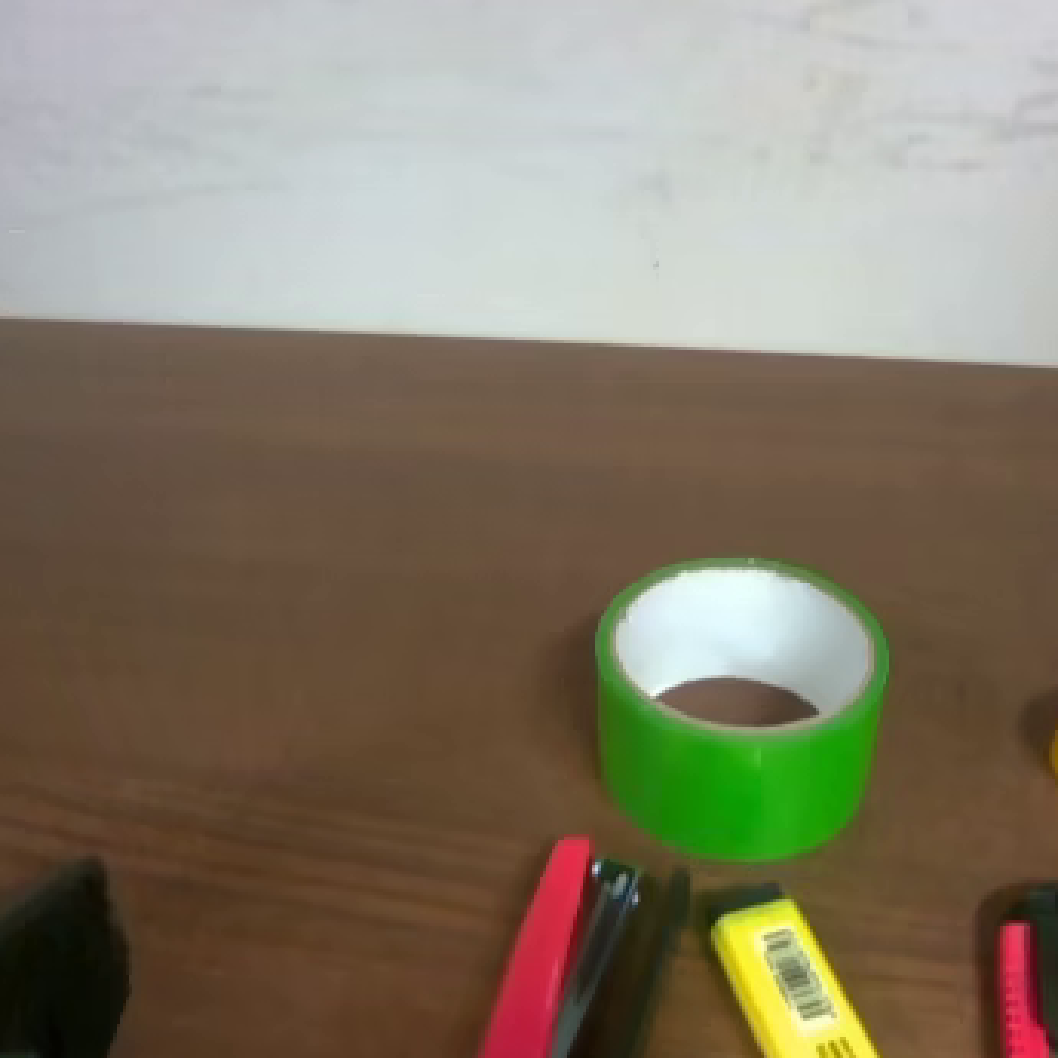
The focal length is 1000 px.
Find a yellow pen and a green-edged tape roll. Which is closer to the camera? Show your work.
Yellow pen: at (814, 1041), depth: about 23.4 cm
Green-edged tape roll: at (746, 792), depth: about 28.0 cm
Compare the depths: 23.4 < 28.0
Answer: yellow pen
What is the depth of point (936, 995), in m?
0.261
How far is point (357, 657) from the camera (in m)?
0.379
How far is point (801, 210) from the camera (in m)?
0.569
